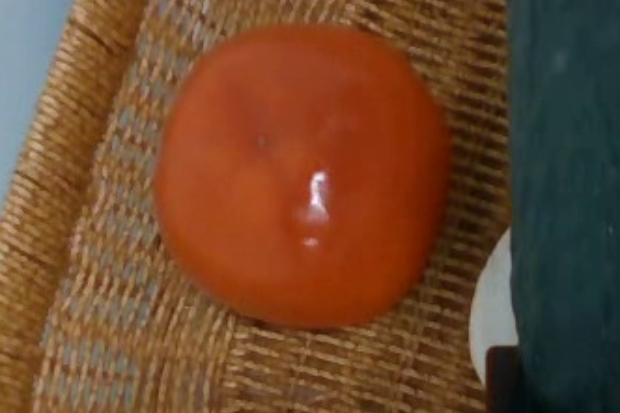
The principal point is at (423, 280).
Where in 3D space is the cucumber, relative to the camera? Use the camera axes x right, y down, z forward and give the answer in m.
(0.026, -0.013, 0.158)
